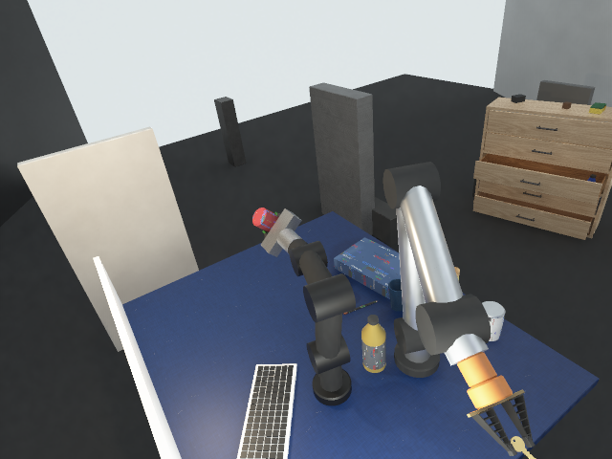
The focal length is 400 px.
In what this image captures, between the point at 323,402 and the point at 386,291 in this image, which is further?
the point at 386,291

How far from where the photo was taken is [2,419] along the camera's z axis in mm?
2018

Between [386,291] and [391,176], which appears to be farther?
[386,291]

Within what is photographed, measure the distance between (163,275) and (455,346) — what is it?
1.85m

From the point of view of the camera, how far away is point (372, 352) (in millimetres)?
1164

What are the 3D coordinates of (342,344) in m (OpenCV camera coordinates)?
(0.098, 0.306, 1.068)

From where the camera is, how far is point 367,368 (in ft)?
3.99

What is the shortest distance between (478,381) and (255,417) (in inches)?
25.12

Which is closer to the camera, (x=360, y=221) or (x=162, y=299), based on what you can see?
(x=162, y=299)

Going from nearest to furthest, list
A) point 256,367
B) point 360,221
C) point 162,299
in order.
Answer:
point 256,367 → point 162,299 → point 360,221

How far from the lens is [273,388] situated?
1.19m

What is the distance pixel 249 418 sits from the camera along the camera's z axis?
1116 millimetres

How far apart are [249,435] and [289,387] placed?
172 millimetres

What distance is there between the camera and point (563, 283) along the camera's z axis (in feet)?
7.79

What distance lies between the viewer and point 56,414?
2.01m

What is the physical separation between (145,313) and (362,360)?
2.813 ft

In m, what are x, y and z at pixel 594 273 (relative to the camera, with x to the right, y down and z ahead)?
(1.732, 0.261, 2.418)

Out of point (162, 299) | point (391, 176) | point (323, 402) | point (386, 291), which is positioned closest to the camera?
point (391, 176)

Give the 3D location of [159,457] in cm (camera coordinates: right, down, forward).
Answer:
(-64.3, 100.0, 176.5)

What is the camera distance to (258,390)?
3.895ft

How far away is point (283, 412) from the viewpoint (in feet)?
3.67

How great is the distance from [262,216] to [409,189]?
0.57 m

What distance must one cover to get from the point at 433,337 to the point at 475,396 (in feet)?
0.41
